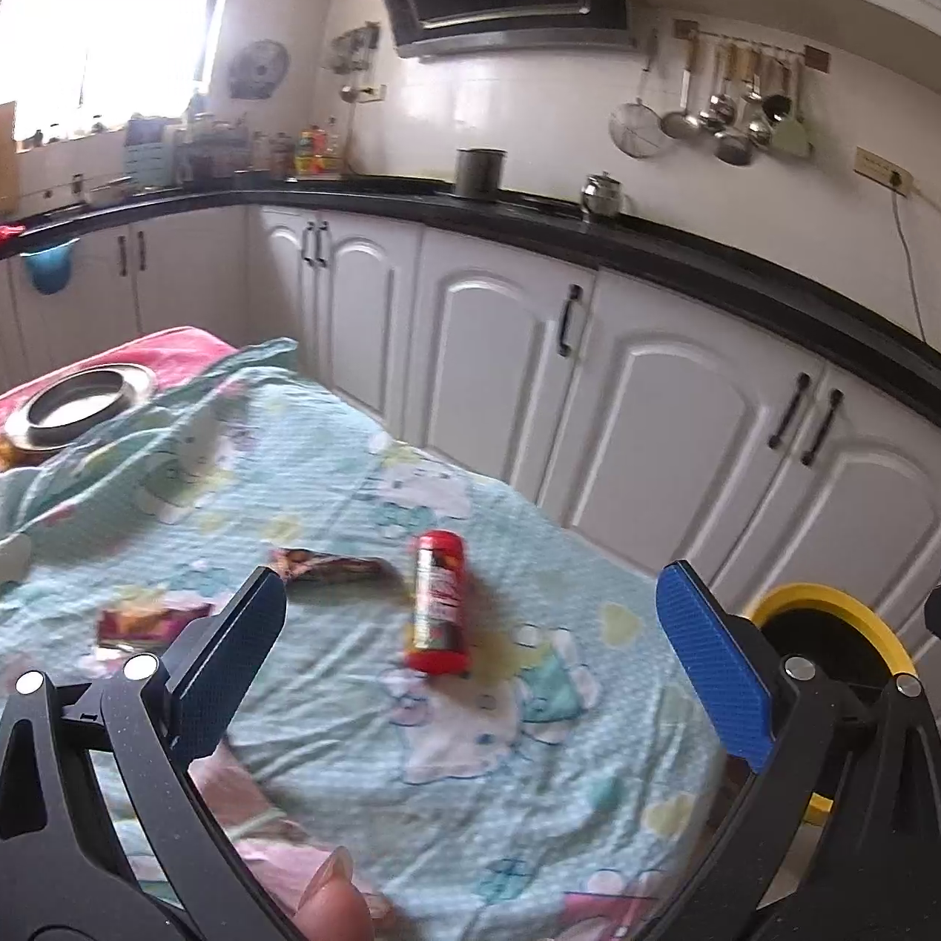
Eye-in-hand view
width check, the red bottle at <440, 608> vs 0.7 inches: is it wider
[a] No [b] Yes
b
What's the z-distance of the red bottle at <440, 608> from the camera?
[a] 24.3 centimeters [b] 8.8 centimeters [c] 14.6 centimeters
a
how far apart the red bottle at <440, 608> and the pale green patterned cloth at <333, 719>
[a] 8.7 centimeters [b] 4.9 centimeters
a
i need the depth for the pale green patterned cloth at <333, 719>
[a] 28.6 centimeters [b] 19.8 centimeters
b
